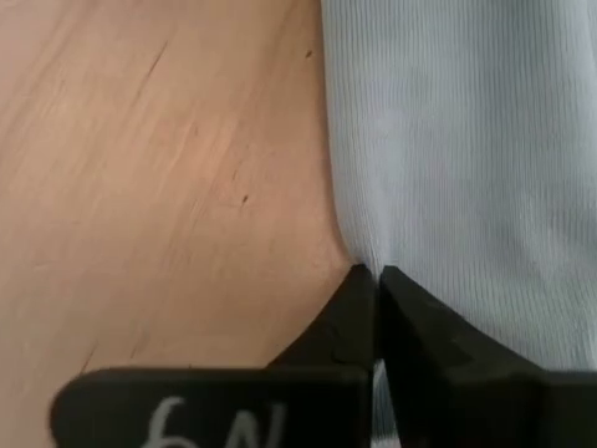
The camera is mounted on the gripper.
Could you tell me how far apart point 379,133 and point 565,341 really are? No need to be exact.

8 centimeters or so.

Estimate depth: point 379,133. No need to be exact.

Roughly 11 centimeters from the viewpoint.

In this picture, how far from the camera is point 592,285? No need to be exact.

Maybe 11 centimeters.

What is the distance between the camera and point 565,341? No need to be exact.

Depth: 11 centimeters.

